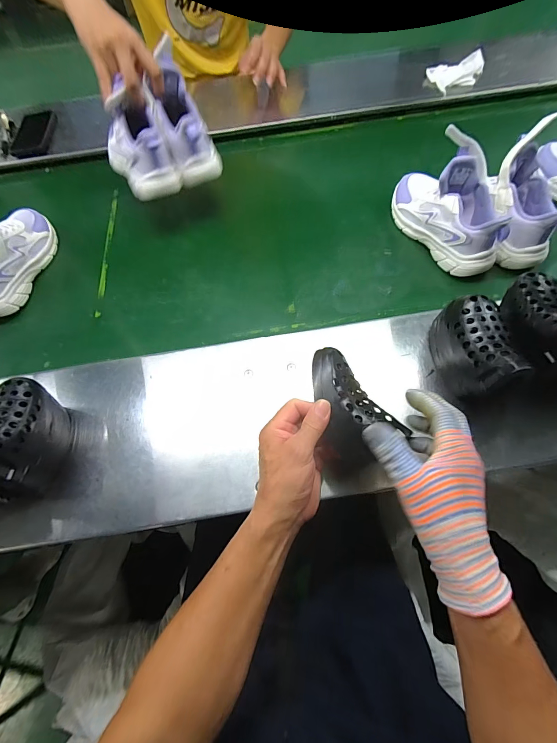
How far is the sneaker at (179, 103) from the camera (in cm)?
54.1
